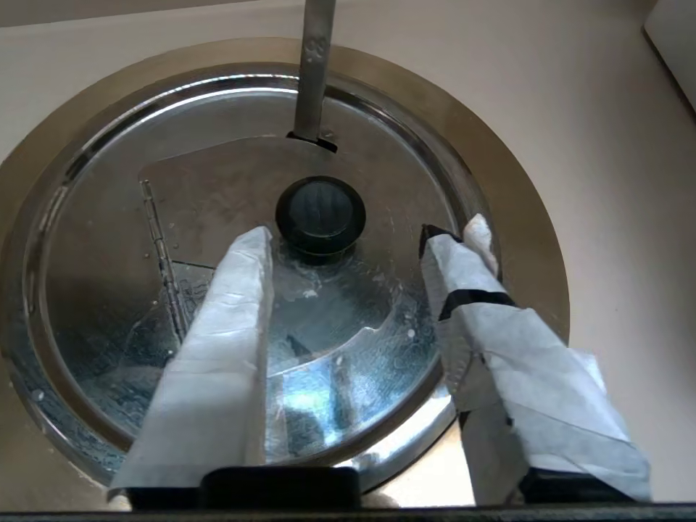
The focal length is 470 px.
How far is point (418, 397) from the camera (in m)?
0.204
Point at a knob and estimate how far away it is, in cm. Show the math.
Position in the image: (320, 214)
Edge pixels: (287, 242), (354, 190)
Apparent size = sqrt((354 - 287)**2 + (242 - 190)**2) = 85 px
True size ~ 4.3 cm
Distance from the camera = focal length * true size / apparent size = 470 * 4.3 / 85 = 23.8 cm
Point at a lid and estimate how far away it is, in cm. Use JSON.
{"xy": [96, 290], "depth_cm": 22.7}
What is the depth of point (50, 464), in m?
0.182
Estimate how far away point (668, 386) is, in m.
0.217
